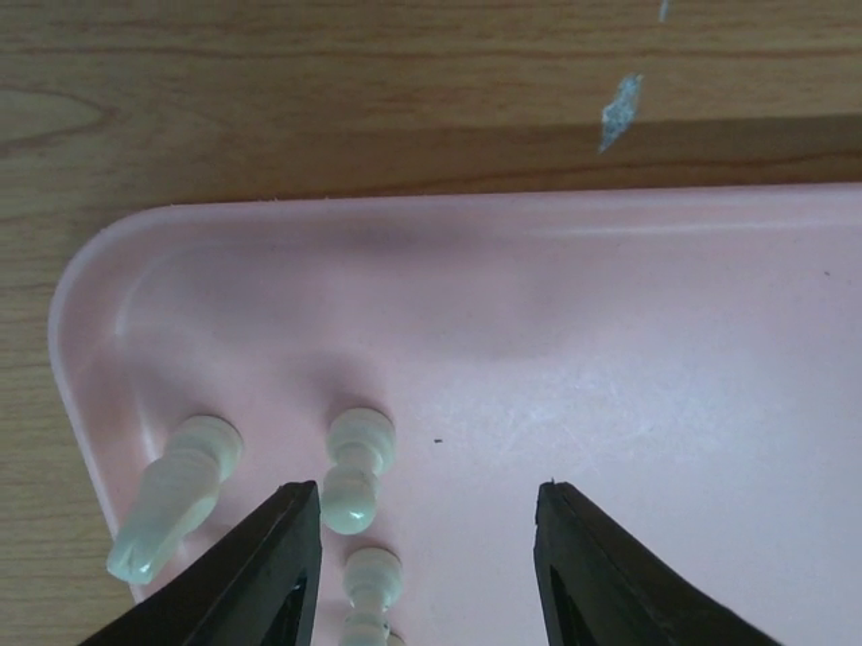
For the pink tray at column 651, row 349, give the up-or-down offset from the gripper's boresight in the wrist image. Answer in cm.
1.8 up
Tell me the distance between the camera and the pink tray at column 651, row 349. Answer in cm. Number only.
11.6
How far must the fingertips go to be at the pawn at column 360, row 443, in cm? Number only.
2.8
